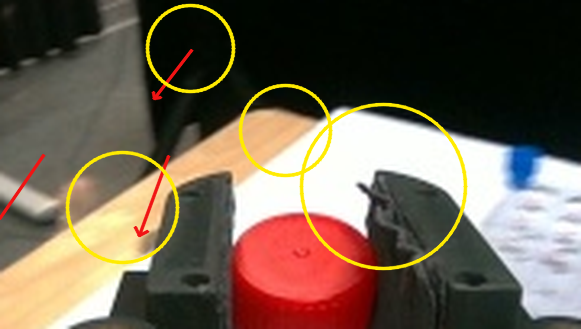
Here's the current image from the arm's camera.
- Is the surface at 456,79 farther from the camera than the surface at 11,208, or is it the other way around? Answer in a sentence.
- Of the two, the surface at 456,79 and the surface at 11,208, the farther is the surface at 11,208.
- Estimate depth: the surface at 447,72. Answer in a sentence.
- From where the picture was taken, the surface at 447,72 is about 122 centimetres away.
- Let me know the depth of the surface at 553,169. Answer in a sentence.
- The surface at 553,169 lies at roughly 61 centimetres from the camera.
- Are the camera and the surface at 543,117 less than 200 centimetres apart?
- Yes
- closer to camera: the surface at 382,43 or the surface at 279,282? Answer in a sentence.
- Between the surface at 382,43 and the surface at 279,282, the lens is nearest to the surface at 279,282.
